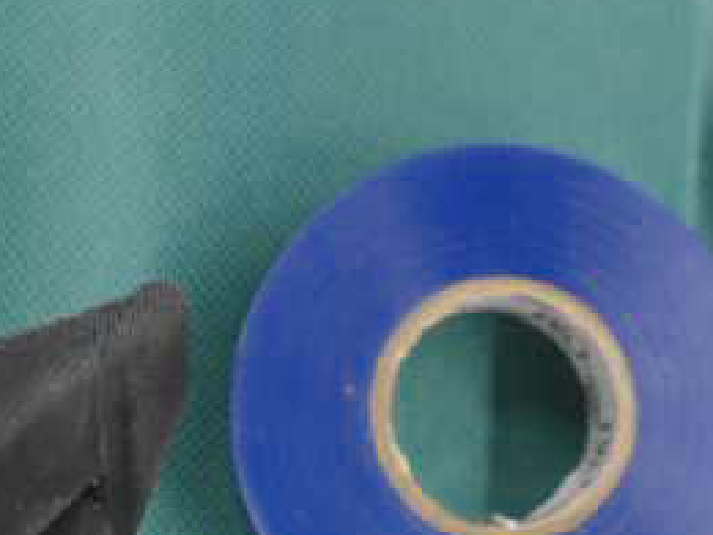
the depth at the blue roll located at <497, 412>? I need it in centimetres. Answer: 24.7 cm.
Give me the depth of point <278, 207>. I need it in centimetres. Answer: 24.9 cm from the camera.
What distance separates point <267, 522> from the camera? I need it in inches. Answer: It's about 8.7 in away.
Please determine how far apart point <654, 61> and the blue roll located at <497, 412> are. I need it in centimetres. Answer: Roughly 5.8 cm.
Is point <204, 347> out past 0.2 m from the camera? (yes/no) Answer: Yes.
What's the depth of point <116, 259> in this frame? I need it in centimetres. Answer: Maybe 24.4 cm.
